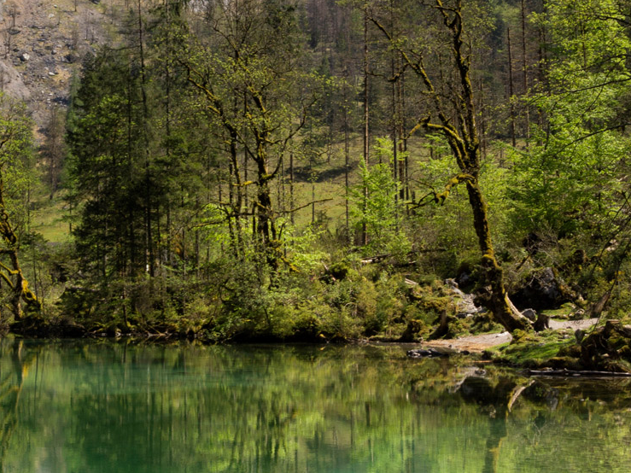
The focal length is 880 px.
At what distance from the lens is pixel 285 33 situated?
132ft

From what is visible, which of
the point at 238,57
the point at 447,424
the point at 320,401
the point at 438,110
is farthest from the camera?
the point at 238,57

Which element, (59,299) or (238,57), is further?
(59,299)

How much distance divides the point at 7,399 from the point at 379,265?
2141 cm

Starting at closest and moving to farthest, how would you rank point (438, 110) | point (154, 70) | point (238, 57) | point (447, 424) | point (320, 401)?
point (447, 424), point (320, 401), point (438, 110), point (238, 57), point (154, 70)

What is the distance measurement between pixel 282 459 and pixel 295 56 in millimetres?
29531

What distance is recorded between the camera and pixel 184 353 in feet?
107

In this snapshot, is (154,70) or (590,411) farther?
(154,70)

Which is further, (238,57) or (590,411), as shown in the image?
(238,57)

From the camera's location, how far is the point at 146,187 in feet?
137

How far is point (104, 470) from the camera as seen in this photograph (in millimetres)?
12443

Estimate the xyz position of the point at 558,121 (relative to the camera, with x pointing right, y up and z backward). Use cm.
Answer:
(1005, 484, -3937)

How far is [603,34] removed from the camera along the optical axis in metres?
43.2

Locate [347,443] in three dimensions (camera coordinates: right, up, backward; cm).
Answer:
(49, -337, -1455)

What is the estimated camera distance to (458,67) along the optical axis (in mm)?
28794

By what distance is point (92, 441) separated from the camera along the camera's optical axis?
48.9 feet

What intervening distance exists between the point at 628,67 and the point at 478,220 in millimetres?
5948

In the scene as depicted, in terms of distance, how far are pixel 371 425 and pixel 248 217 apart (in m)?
25.4

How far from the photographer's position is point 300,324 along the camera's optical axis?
36092 mm

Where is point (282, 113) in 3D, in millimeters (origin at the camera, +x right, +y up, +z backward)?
(-1518, 5306, -38396)

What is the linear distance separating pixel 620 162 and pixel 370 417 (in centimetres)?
1886

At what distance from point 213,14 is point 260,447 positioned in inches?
1144

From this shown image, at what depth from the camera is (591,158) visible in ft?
122
